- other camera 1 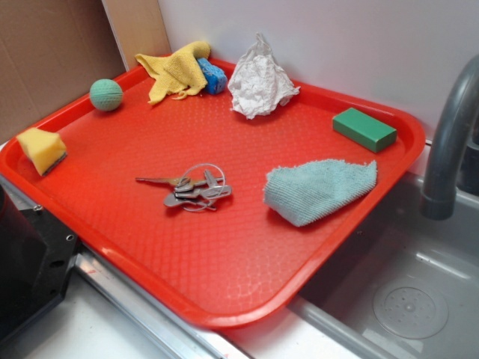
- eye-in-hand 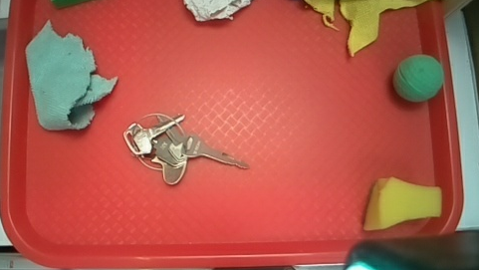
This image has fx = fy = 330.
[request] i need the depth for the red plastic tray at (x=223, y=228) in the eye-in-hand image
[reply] Around 29.8 centimeters
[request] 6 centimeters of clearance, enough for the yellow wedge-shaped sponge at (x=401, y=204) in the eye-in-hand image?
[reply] Yes
